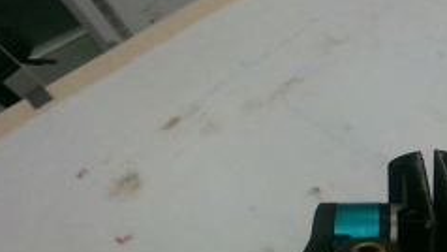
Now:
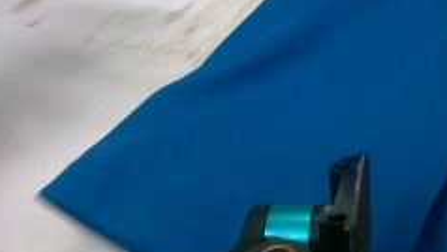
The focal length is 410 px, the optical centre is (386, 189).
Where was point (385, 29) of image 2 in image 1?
out of view
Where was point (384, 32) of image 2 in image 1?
out of view
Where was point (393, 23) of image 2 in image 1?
out of view
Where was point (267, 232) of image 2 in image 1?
on the gripper
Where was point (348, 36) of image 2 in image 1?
out of view
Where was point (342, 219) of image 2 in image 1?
on the gripper
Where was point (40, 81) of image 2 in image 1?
out of view
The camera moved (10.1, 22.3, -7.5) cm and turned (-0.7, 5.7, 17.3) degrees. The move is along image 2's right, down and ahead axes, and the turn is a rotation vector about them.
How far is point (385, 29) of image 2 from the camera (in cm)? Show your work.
Match in image 1: out of view, so can't triangulate
Estimated depth: about 19.3 cm
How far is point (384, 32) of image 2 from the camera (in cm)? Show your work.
Match in image 1: out of view, so can't triangulate
Estimated depth: about 19.1 cm
